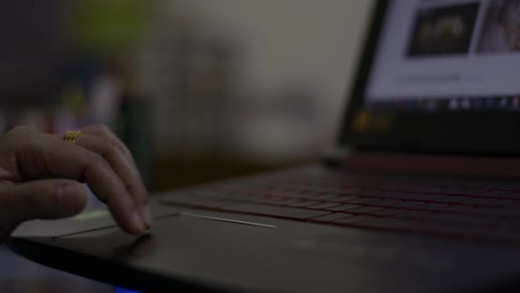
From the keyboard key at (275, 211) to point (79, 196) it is 14.0 cm.
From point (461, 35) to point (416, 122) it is 7.7 cm.
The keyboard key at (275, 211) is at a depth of 54.1 cm.
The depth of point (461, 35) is 66.0 cm.
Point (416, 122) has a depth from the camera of 68.7 cm.
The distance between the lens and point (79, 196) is 45.0 cm.
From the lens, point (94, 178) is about 48.3 cm away.
